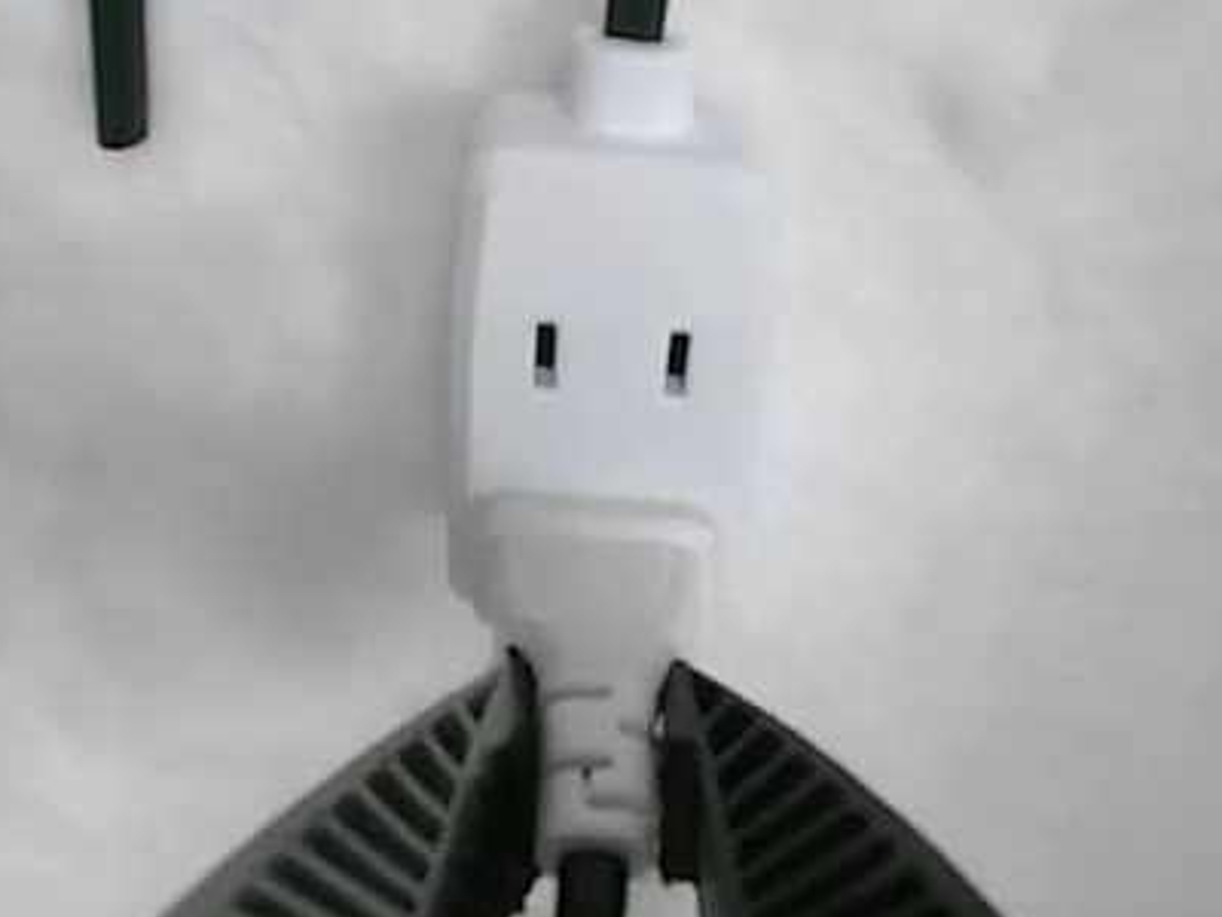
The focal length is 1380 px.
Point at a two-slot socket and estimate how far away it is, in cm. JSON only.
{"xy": [545, 331], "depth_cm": 12.2}
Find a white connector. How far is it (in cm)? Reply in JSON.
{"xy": [615, 291], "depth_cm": 12.0}
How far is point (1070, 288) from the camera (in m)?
0.136
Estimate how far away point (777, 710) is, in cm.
16.9
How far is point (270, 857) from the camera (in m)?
0.097
